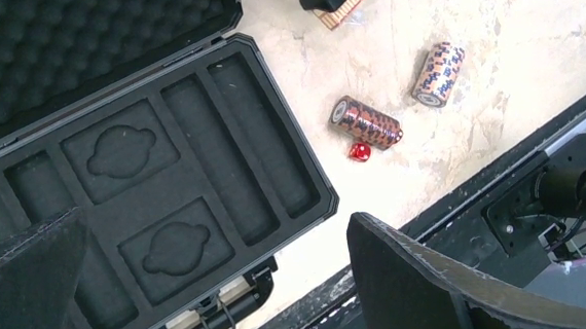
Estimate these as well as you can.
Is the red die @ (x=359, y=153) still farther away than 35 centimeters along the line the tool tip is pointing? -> no
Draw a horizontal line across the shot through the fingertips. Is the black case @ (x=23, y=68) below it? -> no
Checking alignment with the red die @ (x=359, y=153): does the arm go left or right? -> right
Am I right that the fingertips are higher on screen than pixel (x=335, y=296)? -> yes
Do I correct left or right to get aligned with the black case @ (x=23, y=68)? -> left
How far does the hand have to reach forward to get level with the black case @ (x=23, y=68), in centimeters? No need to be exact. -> ~22 centimeters
